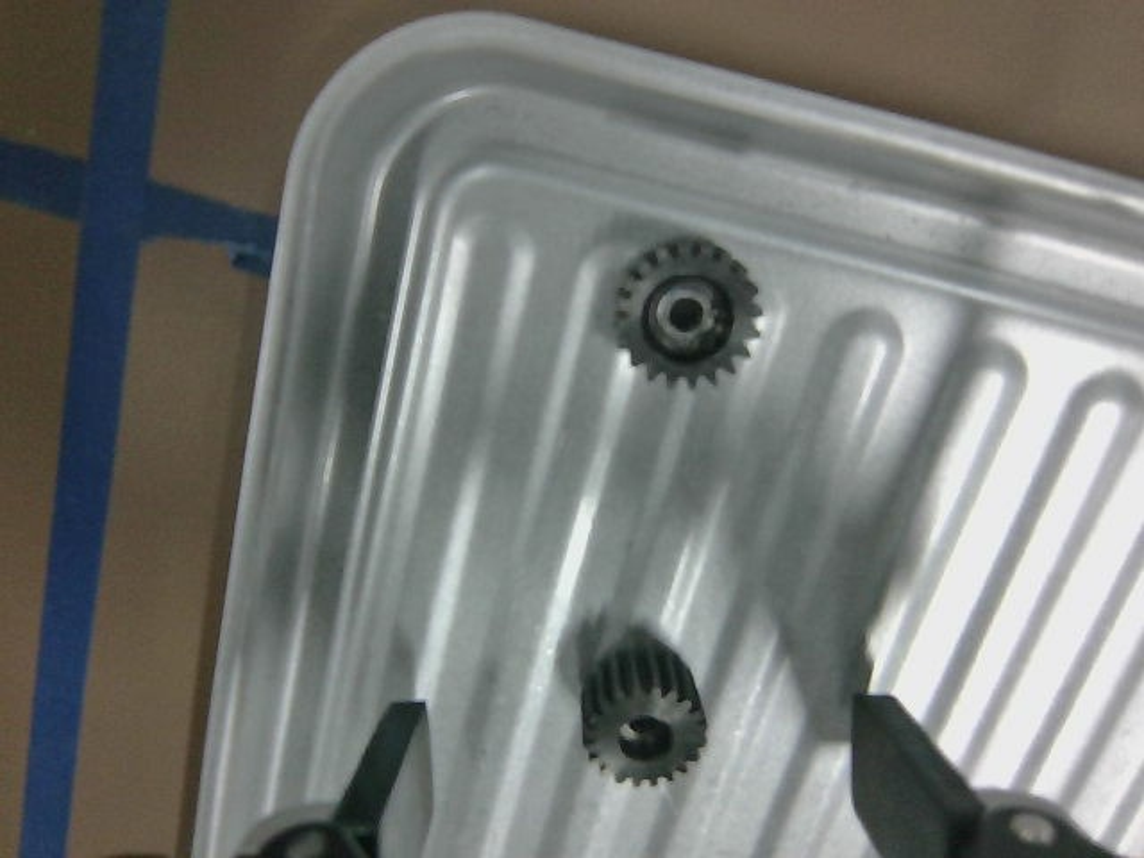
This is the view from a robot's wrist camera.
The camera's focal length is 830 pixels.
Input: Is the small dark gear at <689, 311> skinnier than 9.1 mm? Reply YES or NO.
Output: NO
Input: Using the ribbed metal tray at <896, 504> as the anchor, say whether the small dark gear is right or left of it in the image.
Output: left
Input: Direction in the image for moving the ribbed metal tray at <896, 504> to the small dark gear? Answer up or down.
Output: up
